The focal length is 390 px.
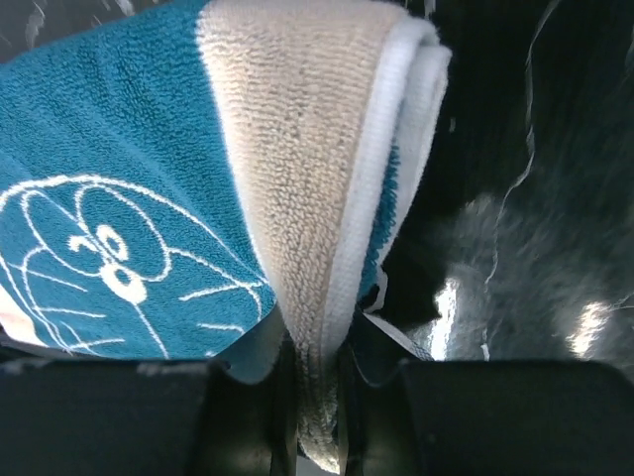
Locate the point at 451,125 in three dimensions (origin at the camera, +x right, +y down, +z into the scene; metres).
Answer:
(0.043, -0.038, 0.127)

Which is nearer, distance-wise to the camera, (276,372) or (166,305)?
(276,372)

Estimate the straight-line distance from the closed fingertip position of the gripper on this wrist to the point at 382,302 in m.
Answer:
0.048

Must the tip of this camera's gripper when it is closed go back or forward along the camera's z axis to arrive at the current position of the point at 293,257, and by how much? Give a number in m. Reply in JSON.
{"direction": "back", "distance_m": 0.052}

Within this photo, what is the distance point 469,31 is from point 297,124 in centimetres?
6.1

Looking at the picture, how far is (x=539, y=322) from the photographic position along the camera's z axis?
161mm

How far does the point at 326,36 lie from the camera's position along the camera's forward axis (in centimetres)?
8.7

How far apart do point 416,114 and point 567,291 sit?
102 millimetres

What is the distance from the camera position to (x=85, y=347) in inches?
9.90

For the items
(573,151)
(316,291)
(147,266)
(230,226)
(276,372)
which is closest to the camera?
(276,372)

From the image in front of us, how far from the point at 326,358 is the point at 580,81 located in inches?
4.09

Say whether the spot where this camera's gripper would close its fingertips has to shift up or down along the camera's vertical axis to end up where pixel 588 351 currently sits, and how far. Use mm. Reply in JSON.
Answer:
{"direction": "down", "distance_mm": 26}

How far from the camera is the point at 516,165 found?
127 mm

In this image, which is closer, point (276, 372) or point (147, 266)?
point (276, 372)

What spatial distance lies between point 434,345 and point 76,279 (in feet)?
0.622

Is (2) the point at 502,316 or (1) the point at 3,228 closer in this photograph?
(2) the point at 502,316

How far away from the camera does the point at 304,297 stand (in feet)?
0.321

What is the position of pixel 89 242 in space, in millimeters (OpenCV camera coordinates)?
(-110, 0, 182)

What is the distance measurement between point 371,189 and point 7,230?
0.202 metres

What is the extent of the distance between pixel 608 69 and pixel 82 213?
0.654 ft

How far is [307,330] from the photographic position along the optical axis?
0.098 m

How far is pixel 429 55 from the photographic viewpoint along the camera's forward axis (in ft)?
0.298

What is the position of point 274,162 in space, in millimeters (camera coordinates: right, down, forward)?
(-11, -20, 95)

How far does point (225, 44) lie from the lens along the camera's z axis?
0.096 m

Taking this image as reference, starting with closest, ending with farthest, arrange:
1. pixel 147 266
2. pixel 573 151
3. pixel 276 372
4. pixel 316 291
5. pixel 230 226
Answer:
1. pixel 276 372
2. pixel 316 291
3. pixel 573 151
4. pixel 230 226
5. pixel 147 266

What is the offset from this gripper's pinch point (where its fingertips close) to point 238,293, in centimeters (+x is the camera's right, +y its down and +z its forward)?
(-3.5, 0.3, 2.2)

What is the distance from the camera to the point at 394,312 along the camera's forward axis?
0.608 feet
